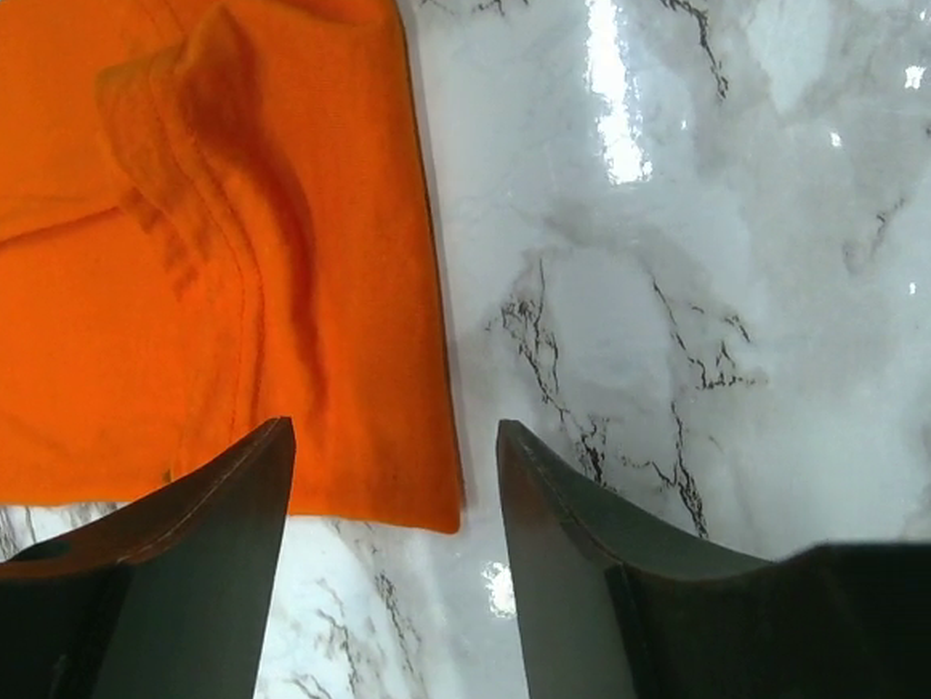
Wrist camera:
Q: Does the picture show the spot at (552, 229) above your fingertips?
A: yes
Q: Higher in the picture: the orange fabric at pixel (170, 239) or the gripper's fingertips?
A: the orange fabric at pixel (170, 239)
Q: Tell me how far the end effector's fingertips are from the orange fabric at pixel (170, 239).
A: roughly 109 millimetres
